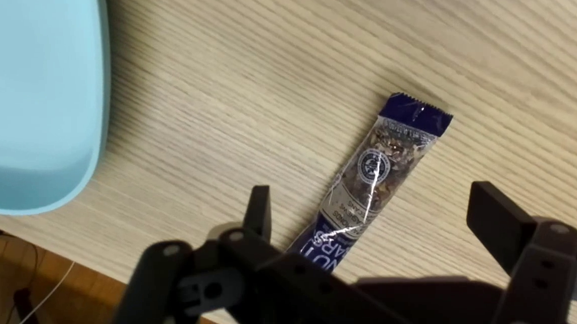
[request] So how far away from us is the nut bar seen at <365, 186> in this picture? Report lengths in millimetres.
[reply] 214 millimetres
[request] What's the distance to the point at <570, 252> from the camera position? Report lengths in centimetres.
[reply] 9.7 centimetres
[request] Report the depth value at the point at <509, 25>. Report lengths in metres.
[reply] 0.193 metres
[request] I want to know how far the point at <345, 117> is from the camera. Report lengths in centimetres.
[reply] 21.9 centimetres
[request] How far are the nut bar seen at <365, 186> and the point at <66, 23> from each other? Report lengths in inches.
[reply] 7.5 inches
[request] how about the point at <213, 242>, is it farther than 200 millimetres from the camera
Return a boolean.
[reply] false
